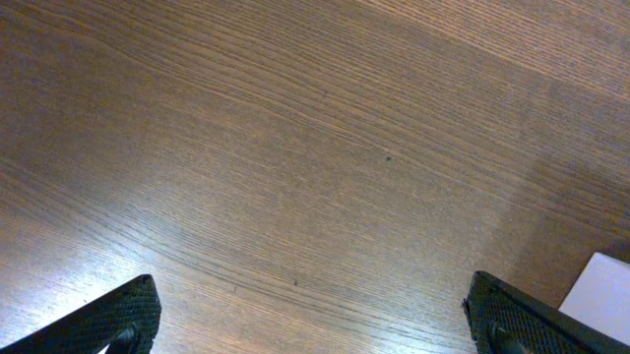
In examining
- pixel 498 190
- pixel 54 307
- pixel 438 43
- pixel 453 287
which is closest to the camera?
pixel 438 43

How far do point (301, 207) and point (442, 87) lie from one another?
154 millimetres

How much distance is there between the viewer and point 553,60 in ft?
0.813

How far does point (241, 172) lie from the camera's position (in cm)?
27.8

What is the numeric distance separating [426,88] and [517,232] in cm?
14.9

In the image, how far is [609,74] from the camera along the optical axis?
248 mm

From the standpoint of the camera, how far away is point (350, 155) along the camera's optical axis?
0.271 m

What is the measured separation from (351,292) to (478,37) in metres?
0.241

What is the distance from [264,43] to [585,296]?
337 mm

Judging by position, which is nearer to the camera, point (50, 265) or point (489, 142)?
point (489, 142)

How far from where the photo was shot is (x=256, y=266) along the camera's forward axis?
296mm

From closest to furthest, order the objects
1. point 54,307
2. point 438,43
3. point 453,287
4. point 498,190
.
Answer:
point 438,43 < point 498,190 < point 453,287 < point 54,307

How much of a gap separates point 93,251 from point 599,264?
0.449 m

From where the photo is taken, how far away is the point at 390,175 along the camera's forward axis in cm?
27.3

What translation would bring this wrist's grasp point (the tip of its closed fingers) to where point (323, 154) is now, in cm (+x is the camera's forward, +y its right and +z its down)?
(17.6, 0.7, -5.3)

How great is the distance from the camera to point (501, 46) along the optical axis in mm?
248

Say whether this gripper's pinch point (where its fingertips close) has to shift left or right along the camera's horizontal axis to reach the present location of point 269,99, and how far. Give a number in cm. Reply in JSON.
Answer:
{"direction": "left", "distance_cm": 3.8}

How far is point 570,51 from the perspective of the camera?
0.807 feet

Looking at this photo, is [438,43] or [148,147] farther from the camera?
[148,147]

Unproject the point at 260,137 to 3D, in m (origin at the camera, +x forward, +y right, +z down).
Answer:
(0.271, -0.047, -0.035)

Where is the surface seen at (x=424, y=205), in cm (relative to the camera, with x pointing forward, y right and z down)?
(27.6, 9.4, 2.3)

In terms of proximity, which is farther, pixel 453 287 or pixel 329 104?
pixel 453 287

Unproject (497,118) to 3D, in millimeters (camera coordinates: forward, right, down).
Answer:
(259, 148, -49)

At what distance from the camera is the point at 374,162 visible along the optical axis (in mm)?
271

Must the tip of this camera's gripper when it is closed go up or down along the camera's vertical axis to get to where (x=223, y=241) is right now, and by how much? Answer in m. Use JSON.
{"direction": "down", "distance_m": 0.024}

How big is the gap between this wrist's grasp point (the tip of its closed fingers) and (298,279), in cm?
21.1

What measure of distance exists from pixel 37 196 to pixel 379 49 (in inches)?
13.08
